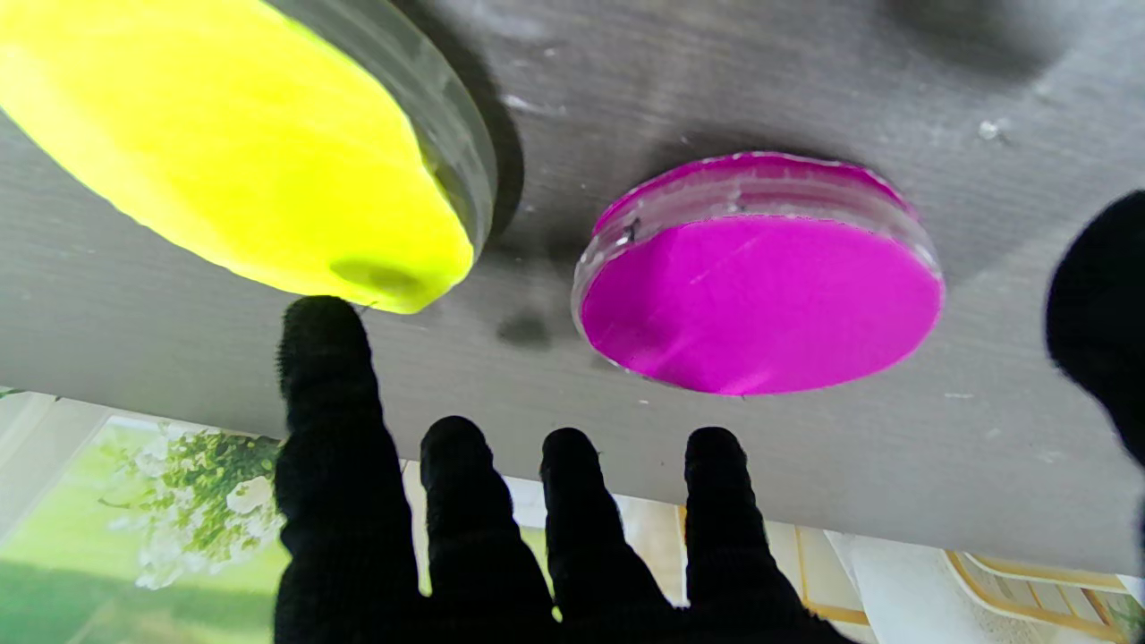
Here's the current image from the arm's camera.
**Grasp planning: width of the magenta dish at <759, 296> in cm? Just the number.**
7.7

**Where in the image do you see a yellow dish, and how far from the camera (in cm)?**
<232, 151>, 8.9 centimeters

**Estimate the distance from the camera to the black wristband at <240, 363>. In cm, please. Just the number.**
Black wristband not visible

